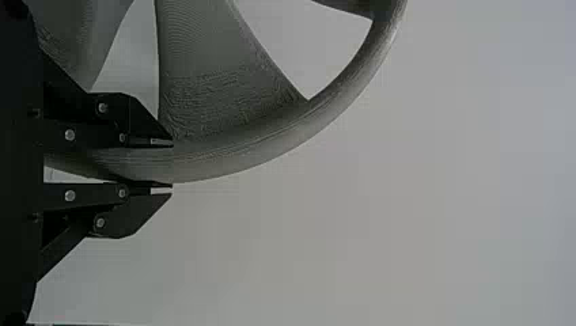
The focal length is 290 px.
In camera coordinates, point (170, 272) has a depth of 34 cm.
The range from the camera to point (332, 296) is 34 cm.
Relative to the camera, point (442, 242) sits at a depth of 35 cm.
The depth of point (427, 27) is 40 cm.
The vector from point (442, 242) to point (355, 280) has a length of 12 cm.
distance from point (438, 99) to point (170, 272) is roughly 40 cm
